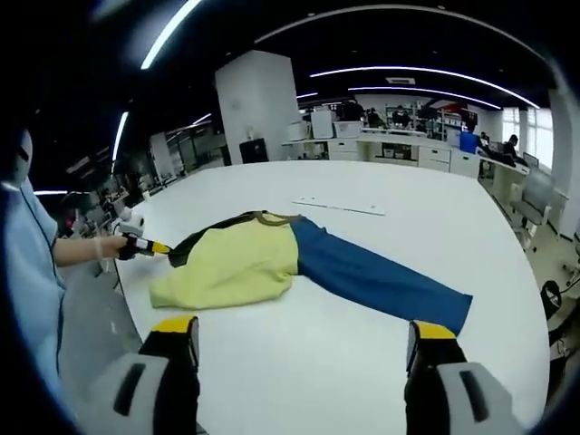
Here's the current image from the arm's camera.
> Taking 10 centimeters as the threshold, is pixel (428, 246) beyond it from the camera?
yes
> From the camera's point of view, which is nearer: pixel (422, 148) or pixel (181, 304)?
Comparing pixel (422, 148) and pixel (181, 304), the smaller distance from the camera belongs to pixel (181, 304).
> What's the distance to pixel (396, 158) from the camera position? No need to be exact.
The range from the camera to pixel (396, 158) is 388 centimeters.
> Which has more distance from the camera: pixel (352, 265) or pixel (186, 236)?
Checking pixel (186, 236) against pixel (352, 265), the farther from the camera turns out to be pixel (186, 236).
> Is pixel (221, 268) nearer than 81 centimeters to the camera or not?
yes
> Find the distance between pixel (186, 236) and pixel (396, 158). No need to be exact.
A straight line from pixel (186, 236) to pixel (396, 158) would be 462 centimeters long.
